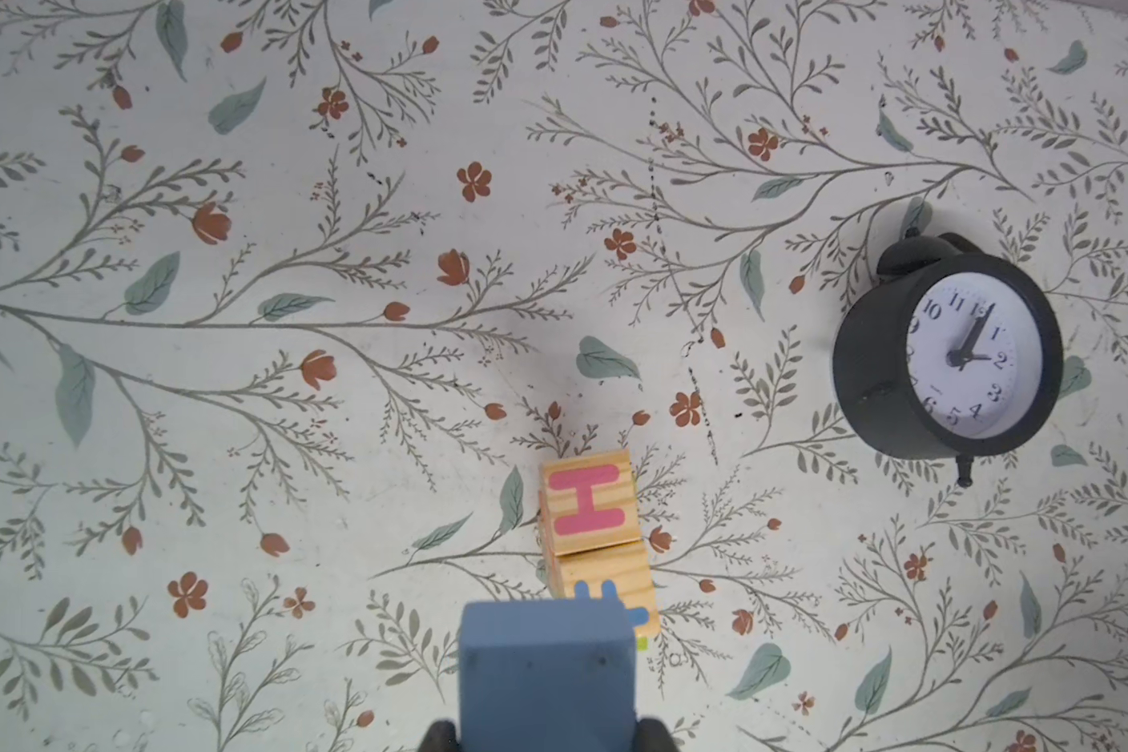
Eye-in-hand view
### In 'the round black clock is ___ the camera than the blue block seen at (x=545, y=677)', which phrase, farther from or closer to, would make the sentence right?
Farther from.

### The round black clock gets reached by a sideways scan starting at the image centre if the scan goes which way, right or left?
Right.

### With the camera looking straight north, which compass direction, east or west, leads from the round black clock toward the tan block seen at (x=589, y=500)?
West.

### In a camera coordinate system whose z axis points into the scene, would the tan block seen at (x=589, y=500) sit at a higher z than the blue block seen at (x=545, y=677)?
Yes.

### Should a claim that the tan block seen at (x=589, y=500) takes up more space than the round black clock be corrected?
Yes.

### If an opening were sized for the tan block seen at (x=589, y=500) but the round black clock needed to pass through, would it be too wide or too narrow?
Too narrow.

